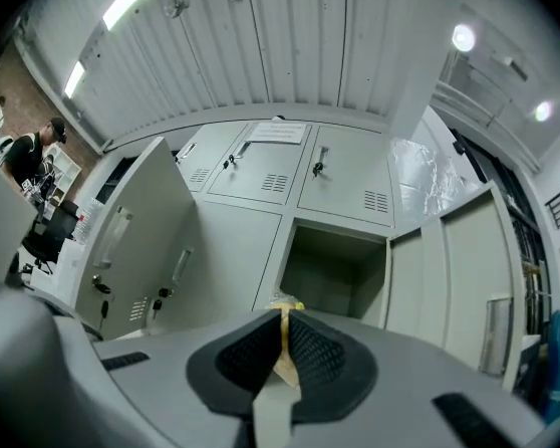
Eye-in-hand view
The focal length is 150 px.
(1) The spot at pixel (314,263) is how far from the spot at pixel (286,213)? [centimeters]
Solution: About 42 cm.
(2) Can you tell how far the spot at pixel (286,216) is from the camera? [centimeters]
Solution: About 38 cm.
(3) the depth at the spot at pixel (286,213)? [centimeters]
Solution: About 38 cm.
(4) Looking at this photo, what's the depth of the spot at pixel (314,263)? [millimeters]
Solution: About 704 mm.
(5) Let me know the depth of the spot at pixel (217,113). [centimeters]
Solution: About 156 cm.
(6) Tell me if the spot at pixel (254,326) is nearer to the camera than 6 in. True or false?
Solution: True.
